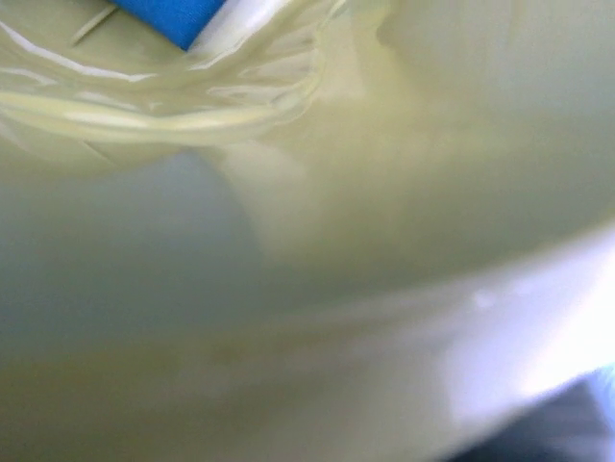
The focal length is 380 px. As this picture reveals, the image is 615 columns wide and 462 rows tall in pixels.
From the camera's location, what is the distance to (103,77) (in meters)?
0.146

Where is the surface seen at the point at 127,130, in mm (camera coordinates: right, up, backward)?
(-72, 41, -150)

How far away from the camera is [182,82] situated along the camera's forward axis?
6.18 inches

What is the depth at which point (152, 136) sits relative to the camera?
0.152 meters

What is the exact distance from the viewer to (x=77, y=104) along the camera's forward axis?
14.3 centimetres

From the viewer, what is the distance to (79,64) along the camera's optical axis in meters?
0.142

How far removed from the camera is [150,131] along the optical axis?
0.500 ft

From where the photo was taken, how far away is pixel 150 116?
0.501ft

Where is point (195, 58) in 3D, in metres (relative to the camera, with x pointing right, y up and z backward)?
(-0.047, 0.073, -0.157)

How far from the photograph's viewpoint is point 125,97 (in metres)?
0.150

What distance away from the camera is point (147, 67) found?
0.151m
